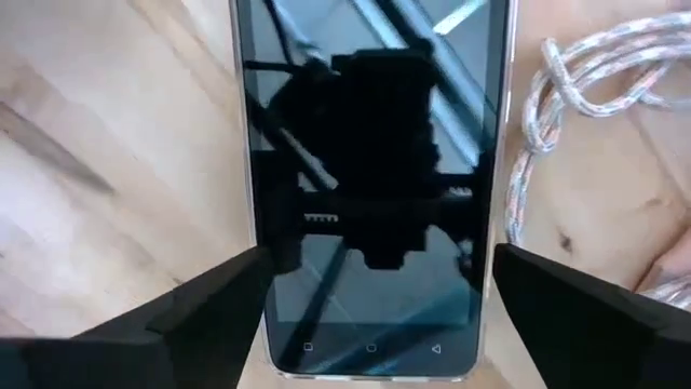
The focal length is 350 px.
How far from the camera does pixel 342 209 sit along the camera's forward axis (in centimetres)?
10.1

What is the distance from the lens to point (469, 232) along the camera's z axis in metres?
0.102

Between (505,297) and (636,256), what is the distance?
6.0 cm

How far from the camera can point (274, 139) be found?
9.7cm

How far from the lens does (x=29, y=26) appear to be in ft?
0.307

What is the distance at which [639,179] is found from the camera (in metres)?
0.113

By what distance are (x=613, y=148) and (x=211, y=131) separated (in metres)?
0.125

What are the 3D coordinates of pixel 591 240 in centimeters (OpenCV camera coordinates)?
(8.3, 1.5, 11.7)

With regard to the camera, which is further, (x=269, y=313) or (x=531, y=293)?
(x=269, y=313)

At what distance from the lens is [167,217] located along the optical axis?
0.110 meters

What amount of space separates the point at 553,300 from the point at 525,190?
42 mm

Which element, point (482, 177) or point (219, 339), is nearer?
point (219, 339)

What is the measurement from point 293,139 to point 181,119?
34mm

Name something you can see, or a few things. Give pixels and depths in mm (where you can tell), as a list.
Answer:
- black phone (371,162): 97 mm
- braided cord (540,119)

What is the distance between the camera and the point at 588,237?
0.117m

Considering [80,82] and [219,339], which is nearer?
[219,339]

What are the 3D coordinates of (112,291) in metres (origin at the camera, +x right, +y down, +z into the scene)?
(-0.079, 0.032, 0.116)

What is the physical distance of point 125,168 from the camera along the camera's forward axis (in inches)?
4.13
